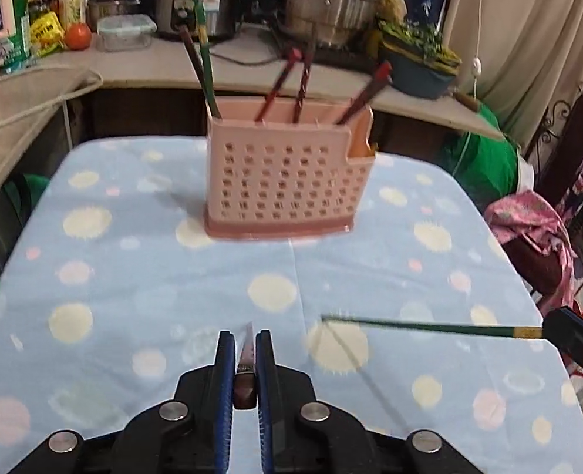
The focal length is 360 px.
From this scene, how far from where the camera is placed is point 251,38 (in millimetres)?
993

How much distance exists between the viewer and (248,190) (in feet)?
1.219

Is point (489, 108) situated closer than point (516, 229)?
No

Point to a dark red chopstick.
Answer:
(245, 376)

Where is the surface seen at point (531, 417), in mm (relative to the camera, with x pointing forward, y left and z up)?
(301, -278, -195)

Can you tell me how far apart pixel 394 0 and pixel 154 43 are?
0.719 m

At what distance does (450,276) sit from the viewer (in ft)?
1.427

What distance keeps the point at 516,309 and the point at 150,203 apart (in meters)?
0.506

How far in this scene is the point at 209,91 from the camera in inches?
12.68

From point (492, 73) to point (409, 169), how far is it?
3.279 ft

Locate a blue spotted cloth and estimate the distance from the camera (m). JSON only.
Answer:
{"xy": [150, 276], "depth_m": 0.348}

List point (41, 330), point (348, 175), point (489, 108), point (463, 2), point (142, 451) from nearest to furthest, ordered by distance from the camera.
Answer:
1. point (142, 451)
2. point (41, 330)
3. point (348, 175)
4. point (463, 2)
5. point (489, 108)

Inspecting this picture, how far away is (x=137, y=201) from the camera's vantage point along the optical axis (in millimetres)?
428

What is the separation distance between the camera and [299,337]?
1.097ft

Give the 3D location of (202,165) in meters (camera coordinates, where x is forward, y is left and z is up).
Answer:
(0.508, 0.128, 0.104)

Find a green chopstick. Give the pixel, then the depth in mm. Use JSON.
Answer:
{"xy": [420, 327], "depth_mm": 366}

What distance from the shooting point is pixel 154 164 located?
49.1cm

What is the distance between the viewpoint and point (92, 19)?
85.1 centimetres

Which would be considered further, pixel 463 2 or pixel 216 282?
pixel 463 2

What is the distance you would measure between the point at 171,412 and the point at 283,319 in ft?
0.910

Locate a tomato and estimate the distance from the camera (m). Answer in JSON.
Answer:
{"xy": [78, 36], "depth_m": 0.718}
